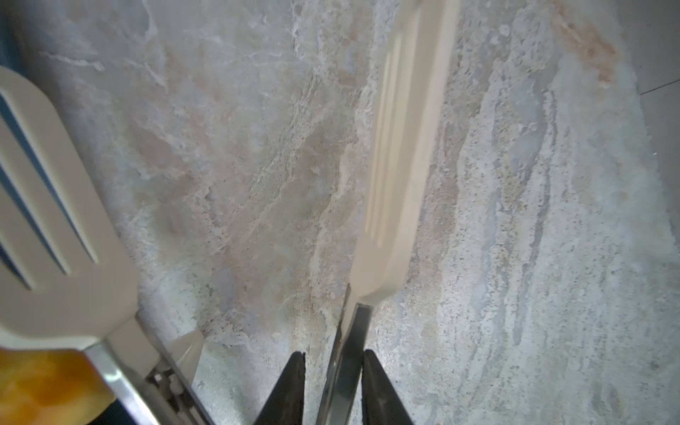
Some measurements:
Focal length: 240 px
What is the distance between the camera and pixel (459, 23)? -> 12.4 centimeters
